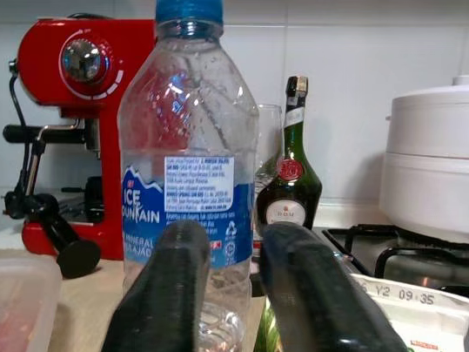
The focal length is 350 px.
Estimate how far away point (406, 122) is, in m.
0.42
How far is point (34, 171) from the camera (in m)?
0.46
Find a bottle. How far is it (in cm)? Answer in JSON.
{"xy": [188, 117], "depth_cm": 13.3}
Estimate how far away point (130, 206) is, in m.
0.14
